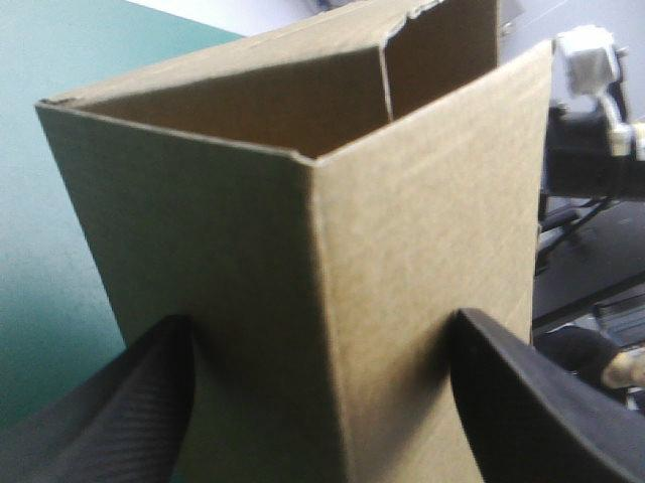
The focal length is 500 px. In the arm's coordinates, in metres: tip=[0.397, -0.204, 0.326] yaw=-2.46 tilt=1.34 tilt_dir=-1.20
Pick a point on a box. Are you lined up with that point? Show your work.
Box: at (403, 253)
Spot straight below the gripper: (324, 346)
Error right in the image ~ -0.019 m (as if seen from straight overhead; perspective puts the point's pixel right of the landing spot)
Error up in the image ~ -0.004 m
Image right, in the arm's axes = (cos(yaw), sin(yaw)) = (cos(-2.46), sin(-2.46)) = (-0.777, -0.630)
Image up, in the arm's axes = (-sin(yaw), cos(yaw)) = (0.630, -0.777)
Move = error right * image right + error up * image up = -0.019 * (-0.777, -0.630) + (-0.004) * (0.630, -0.777) = (0.012, 0.015) m
Goal = tip + move = (0.397, -0.204) + (0.012, 0.015) = (0.409, -0.189) m
Length of the move = sqrt(0.012**2 + 0.015**2) = 0.019 m
Lined up (within 0.02 m)? 0.019 < 0.02, so yes
